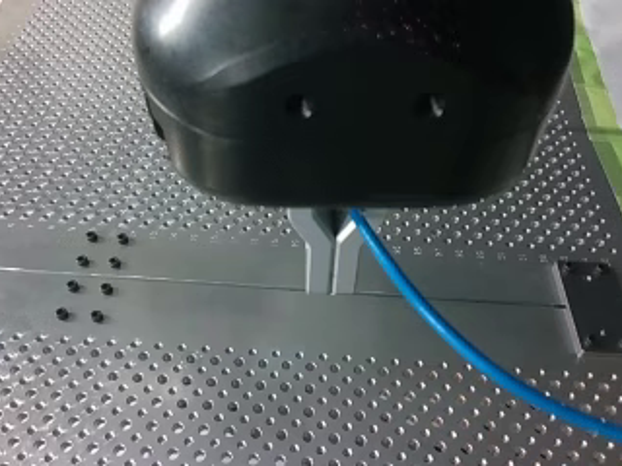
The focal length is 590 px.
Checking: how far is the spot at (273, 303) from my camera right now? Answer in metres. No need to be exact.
0.53 m
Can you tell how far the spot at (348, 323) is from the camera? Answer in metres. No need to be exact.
0.52 m
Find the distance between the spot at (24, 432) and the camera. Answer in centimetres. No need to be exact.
44 cm
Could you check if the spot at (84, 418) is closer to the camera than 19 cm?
no
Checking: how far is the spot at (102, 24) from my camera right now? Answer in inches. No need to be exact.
33 in
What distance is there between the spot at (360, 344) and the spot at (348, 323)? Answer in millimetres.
23 mm
